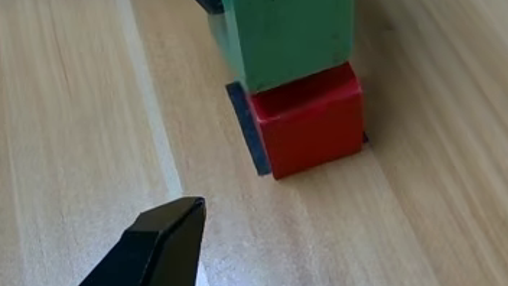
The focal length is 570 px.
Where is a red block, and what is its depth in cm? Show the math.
Location: (311, 117)
Opposite edges: (260, 138), (363, 104)
Size in the image = √((363 − 260)² + (138 − 104)²) = 108 px
Physical size ≈ 4.1 cm
Distance = focal length × physical size / size in the image = 570 × 4.1 / 108 = 21.6 cm
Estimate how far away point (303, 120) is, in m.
0.212
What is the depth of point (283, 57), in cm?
19.0
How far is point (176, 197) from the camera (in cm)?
23.4
